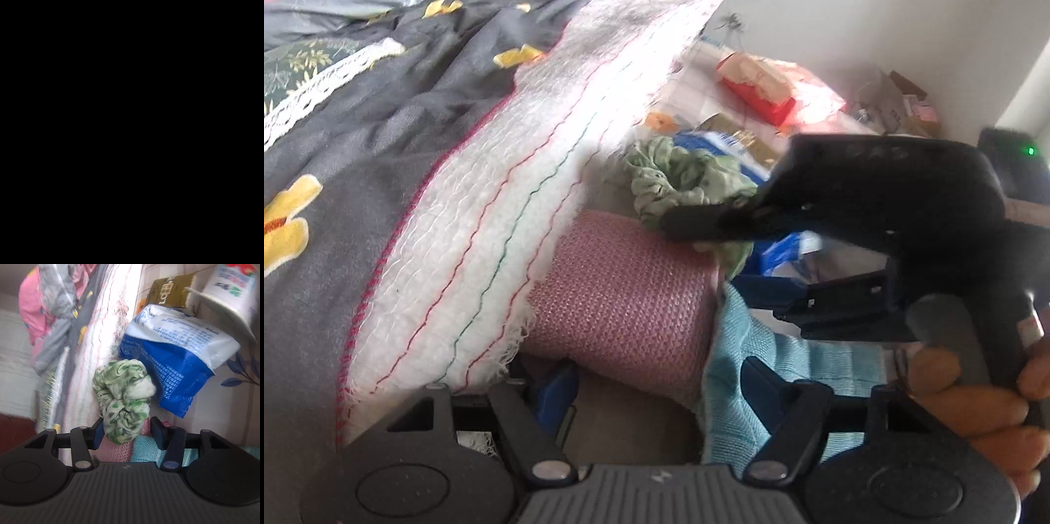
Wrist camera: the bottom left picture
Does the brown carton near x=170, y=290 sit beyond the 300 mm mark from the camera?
No
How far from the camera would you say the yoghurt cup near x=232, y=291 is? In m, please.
0.06 m.
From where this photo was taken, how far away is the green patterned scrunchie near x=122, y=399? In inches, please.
Estimated at 5 in.
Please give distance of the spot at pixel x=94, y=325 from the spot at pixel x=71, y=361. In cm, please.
The distance is about 19 cm.
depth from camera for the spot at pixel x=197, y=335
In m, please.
I'd estimate 0.10 m.
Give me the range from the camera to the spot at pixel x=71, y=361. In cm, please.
Maybe 36 cm.
